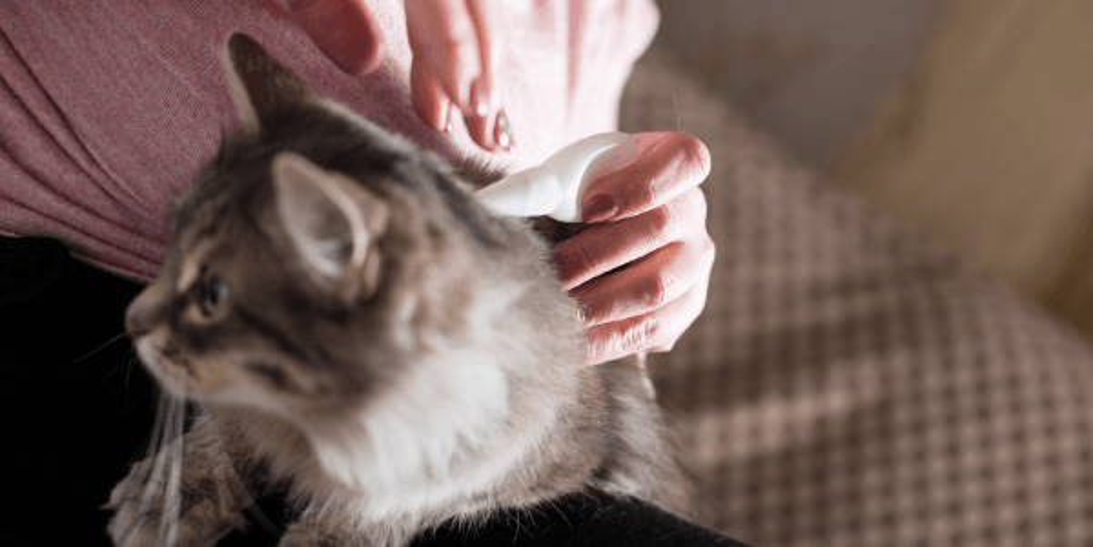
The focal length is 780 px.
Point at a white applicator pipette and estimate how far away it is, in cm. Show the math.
Position in the image: (560, 179)
Opposite edges: (490, 210), (636, 143)
Size in pixels = sqrt((636 - 490)^2 + (210 - 143)^2) = 161 px
Real size: about 5.5 cm
Depth = focal length * real size / size in pixels = 780 * 5.5 / 161 = 26.6 cm
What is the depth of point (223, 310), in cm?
24.5
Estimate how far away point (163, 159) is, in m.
0.328
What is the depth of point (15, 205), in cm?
32.5
